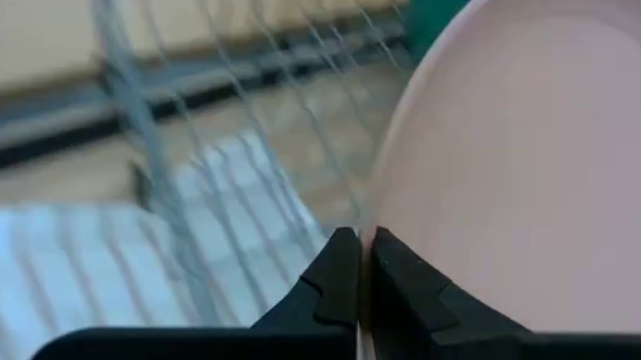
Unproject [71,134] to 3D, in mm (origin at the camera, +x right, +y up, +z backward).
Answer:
(-240, 44, -386)

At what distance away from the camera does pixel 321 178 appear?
0.476 meters

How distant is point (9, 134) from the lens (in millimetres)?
362

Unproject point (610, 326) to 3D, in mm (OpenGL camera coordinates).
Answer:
(115, -58, -163)

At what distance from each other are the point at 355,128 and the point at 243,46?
18.0cm

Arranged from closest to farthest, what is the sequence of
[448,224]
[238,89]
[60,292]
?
[448,224], [60,292], [238,89]

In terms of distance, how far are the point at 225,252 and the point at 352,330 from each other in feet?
1.154

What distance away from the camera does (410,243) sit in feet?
0.389

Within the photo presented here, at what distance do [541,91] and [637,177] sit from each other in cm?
6.0

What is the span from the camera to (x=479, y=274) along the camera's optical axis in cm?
13.6

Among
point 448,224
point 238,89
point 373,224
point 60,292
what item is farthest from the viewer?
point 238,89

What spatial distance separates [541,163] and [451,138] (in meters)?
0.044

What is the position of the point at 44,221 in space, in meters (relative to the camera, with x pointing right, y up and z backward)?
(-0.238, -0.036, -0.346)

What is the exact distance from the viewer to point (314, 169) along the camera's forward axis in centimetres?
47.8

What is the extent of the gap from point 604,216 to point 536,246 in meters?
0.039

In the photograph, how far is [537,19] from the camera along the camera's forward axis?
0.458 feet

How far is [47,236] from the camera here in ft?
1.122

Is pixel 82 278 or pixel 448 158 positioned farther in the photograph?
pixel 82 278

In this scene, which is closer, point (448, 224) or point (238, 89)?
point (448, 224)

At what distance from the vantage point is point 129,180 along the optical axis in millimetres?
393

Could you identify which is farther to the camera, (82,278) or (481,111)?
(82,278)

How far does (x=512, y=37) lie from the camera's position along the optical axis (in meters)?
0.137

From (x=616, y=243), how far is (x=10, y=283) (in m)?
0.398
